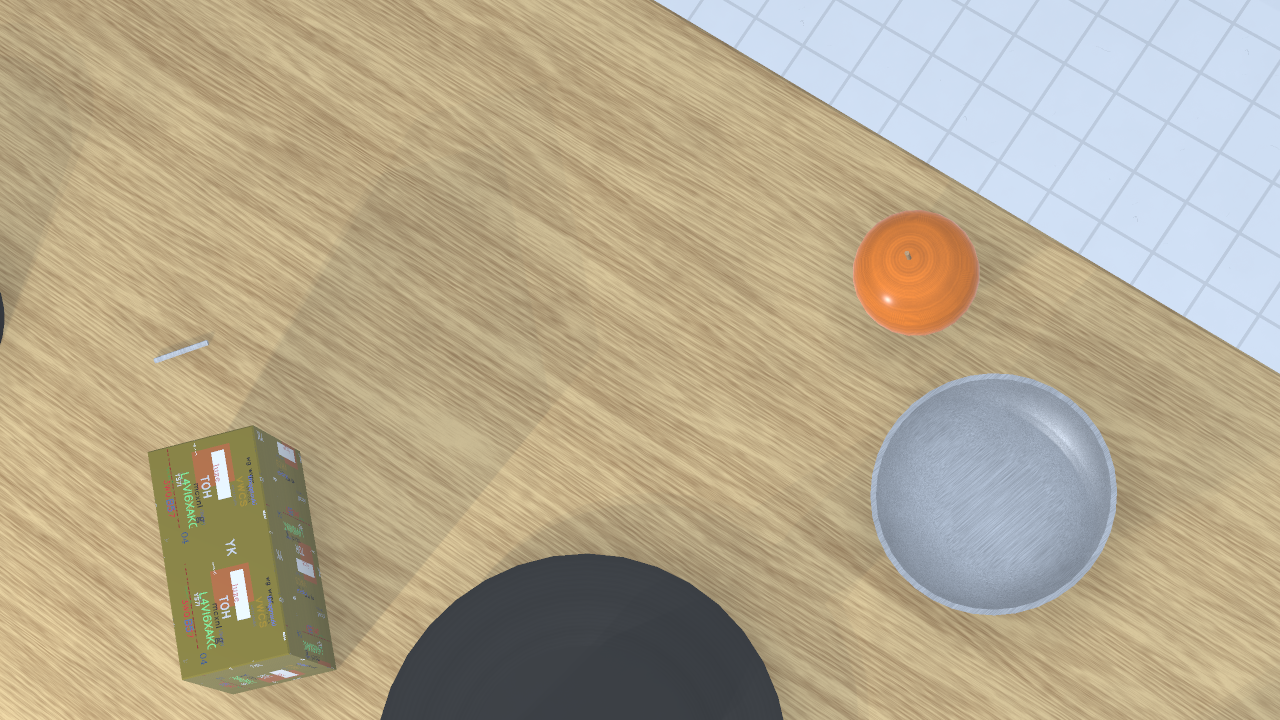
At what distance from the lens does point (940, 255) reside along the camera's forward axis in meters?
1.416

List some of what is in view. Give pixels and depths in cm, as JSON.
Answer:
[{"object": "box", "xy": [240, 561], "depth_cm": 144.5}]

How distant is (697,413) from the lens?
4.885ft

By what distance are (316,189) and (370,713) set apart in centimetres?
31.5

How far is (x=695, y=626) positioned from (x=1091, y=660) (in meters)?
0.215

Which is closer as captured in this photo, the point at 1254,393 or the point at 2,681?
the point at 1254,393

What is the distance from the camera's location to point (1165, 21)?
243.5cm

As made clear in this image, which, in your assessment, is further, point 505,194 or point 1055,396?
point 505,194

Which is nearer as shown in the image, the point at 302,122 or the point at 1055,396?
the point at 1055,396

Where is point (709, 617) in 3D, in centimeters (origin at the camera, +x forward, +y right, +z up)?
(144.5, 3.8, -14.1)

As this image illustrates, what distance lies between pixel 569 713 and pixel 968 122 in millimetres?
1131

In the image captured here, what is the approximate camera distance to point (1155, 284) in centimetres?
238.2

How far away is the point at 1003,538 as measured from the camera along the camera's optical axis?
4.697 feet

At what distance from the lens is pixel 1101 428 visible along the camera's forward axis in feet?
4.716

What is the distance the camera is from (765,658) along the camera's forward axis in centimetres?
144.9

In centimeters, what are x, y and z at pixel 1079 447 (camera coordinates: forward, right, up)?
(141.5, 23.6, -4.7)

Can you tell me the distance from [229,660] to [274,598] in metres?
0.041

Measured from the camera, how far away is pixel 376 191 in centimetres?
156.3
